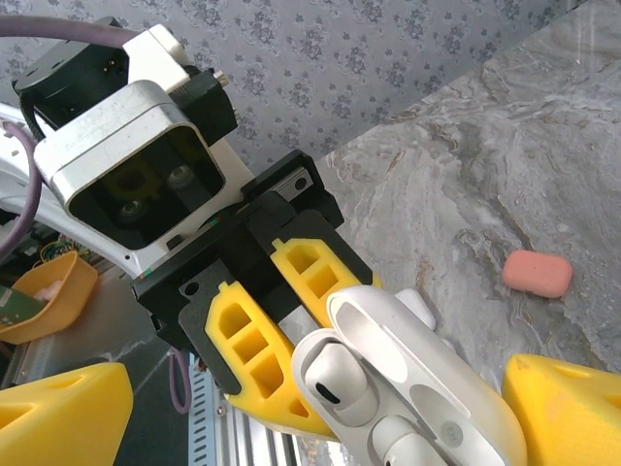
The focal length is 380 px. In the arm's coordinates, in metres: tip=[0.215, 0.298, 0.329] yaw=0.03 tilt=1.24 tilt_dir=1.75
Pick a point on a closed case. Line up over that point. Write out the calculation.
Closed case: pixel (539, 274)
Spot straight below the gripper: (329, 388)
Offset right in the image ≈ 0.117 m
Offset up in the image ≈ 0.189 m
Image right, in the arm's axes = (cos(yaw), sin(yaw)) = (cos(0.03), sin(0.03)) = (1.000, 0.030)
Image up, in the arm's axes = (-sin(yaw), cos(yaw)) = (-0.030, 1.000)
Move = offset right × image right + offset up × image up = 0.117 × (1.000, 0.030) + 0.189 × (-0.030, 1.000) = (0.111, 0.193) m
New position = tip + move = (0.215, 0.298) + (0.111, 0.193) = (0.326, 0.491) m
Distance to move = √(0.111² + 0.193²) = 0.223 m
Lined up before the move (within 0.02 m)? 0.223 ≥ 0.02, so no
